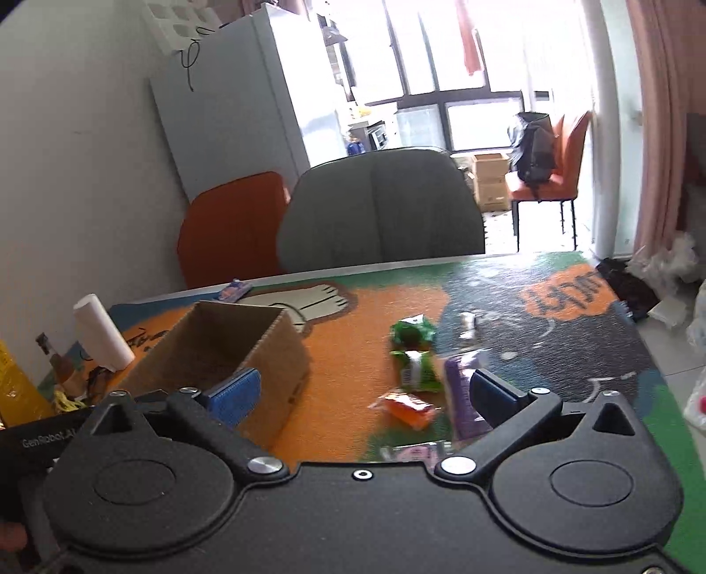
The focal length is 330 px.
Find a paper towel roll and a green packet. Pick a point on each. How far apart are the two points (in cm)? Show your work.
Paper towel roll: at (101, 339), depth ≈ 44.0 cm
Green packet: at (415, 365), depth ≈ 32.4 cm
Gap in the image plane ≈ 51.4 cm
Depth gap = 44.0 - 32.4 = 11.6 cm
Distance = √(gap in the image plane² + depth gap²) = √(51.4² + 11.6²) = 52.7 cm
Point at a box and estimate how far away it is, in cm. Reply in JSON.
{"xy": [219, 339], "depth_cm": 41.3}
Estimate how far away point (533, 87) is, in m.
2.27
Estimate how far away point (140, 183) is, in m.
0.90
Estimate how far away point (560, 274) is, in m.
0.43
